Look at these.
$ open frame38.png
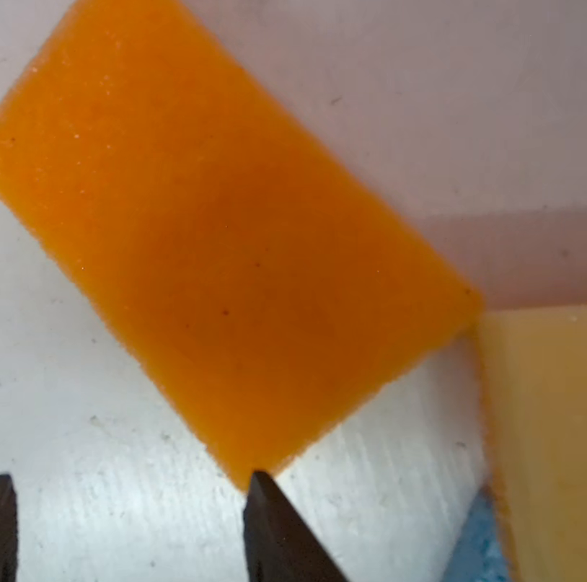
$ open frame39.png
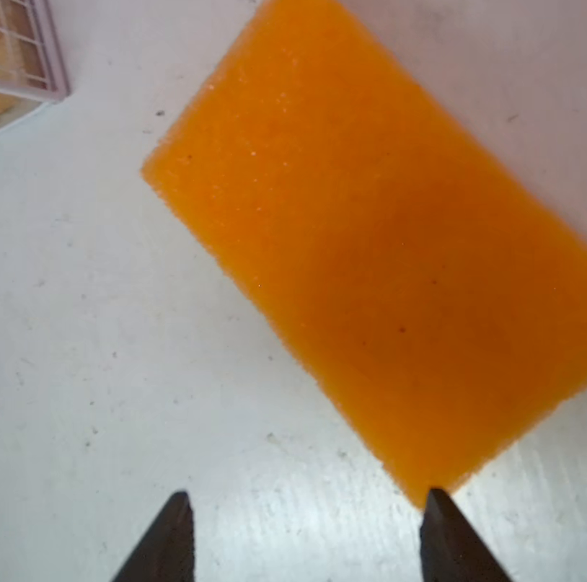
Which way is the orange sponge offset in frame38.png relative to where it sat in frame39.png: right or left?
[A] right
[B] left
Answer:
[B]
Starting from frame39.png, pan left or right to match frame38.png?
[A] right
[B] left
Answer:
[A]
